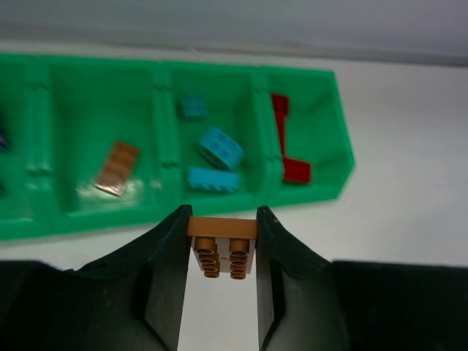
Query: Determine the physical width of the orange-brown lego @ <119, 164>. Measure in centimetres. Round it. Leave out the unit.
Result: 3
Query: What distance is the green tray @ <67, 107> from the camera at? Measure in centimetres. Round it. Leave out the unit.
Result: 35
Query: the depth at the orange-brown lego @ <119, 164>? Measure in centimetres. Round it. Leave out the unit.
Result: 35
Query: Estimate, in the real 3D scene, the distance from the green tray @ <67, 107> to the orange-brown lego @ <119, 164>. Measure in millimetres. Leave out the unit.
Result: 98
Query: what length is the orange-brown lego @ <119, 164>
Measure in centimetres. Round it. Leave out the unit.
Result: 6
